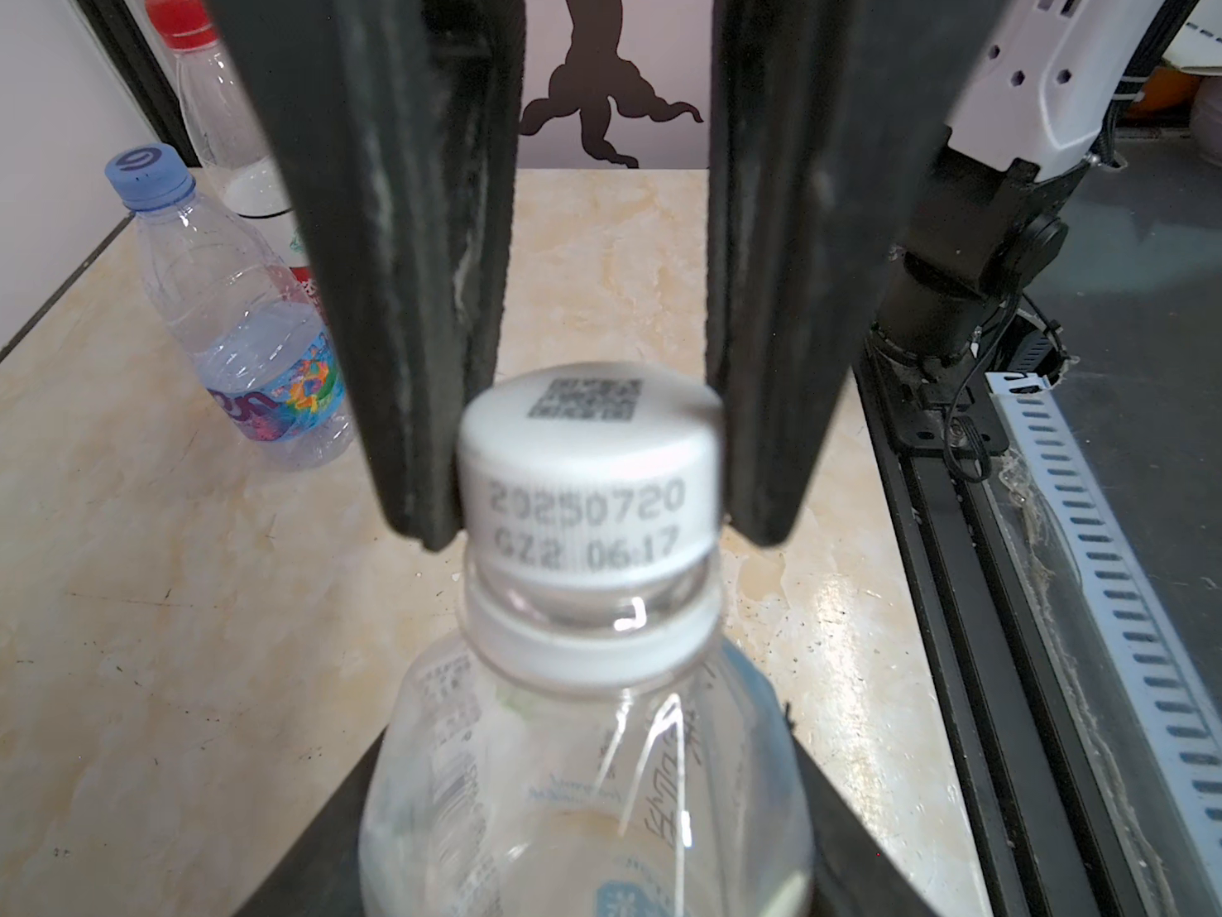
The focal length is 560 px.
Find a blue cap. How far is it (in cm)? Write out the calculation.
Position in the image: (148, 175)
Edge pixels: (132, 149), (168, 206)
Span in the image = sqrt((168 - 132)^2 + (206 - 149)^2) = 67 px
Actual span ≈ 3.0 cm
Distance = focal length * actual span / span in the image = 560 * 3.0 / 67 = 25.1 cm
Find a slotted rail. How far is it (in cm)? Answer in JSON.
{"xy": [1118, 563], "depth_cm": 32.4}
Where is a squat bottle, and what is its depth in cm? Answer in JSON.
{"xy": [258, 339], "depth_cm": 31.3}
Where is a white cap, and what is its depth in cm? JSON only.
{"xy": [589, 469], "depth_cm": 5.5}
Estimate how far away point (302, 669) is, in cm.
31.2
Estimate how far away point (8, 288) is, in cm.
51.1
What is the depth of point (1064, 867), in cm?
24.8
